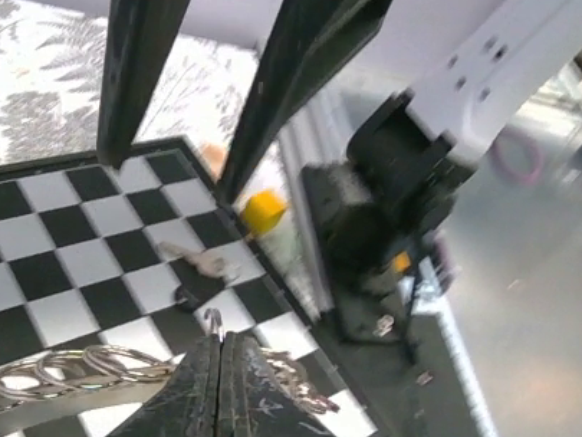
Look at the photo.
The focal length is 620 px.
pixel (x=439, y=239) camera range:
24.9 inches
far object pixel (x=26, y=358) vs pixel (x=464, y=131):
Pixel (x=464, y=131)
farther of pixel (x=220, y=408) and pixel (x=68, y=299):
Pixel (x=68, y=299)
